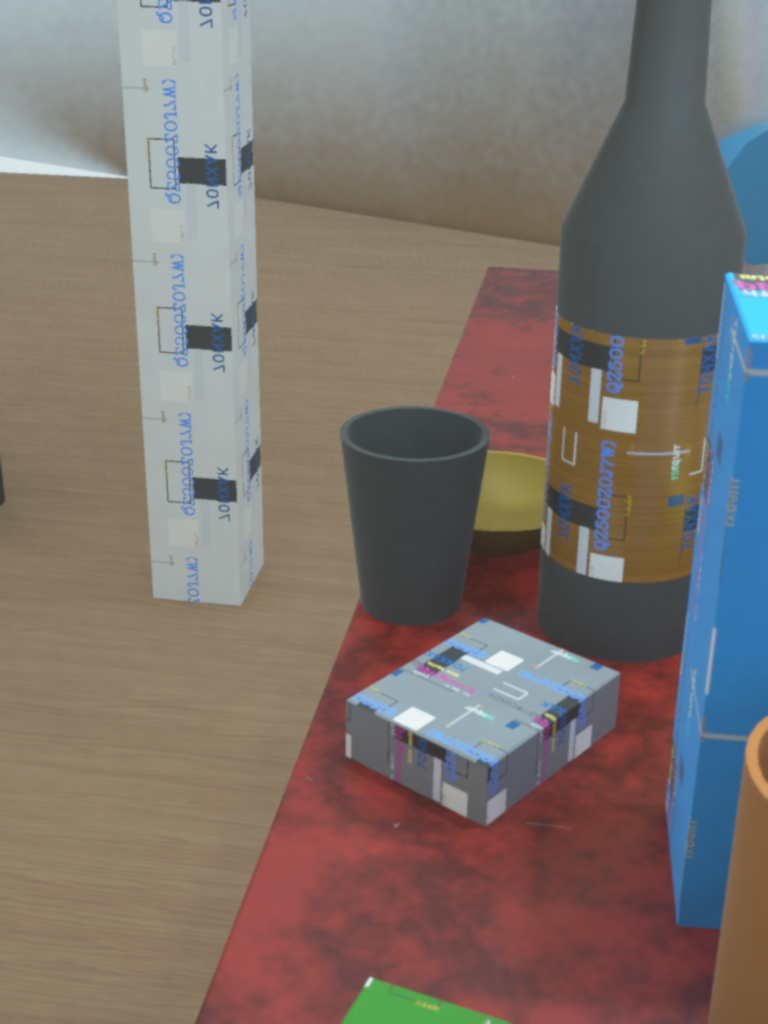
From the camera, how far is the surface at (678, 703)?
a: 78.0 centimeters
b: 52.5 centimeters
b: 52.5 centimeters
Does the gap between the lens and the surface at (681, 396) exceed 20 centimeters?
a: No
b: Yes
b: Yes
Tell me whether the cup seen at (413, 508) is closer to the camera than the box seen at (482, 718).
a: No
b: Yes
a: No
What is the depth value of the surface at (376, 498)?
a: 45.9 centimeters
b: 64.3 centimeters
b: 64.3 centimeters
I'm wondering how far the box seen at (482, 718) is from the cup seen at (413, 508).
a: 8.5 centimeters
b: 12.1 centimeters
b: 12.1 centimeters
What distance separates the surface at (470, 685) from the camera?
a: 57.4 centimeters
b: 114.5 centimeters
a: 57.4 centimeters
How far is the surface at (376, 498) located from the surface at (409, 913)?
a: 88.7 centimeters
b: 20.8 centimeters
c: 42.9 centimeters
b: 20.8 centimeters
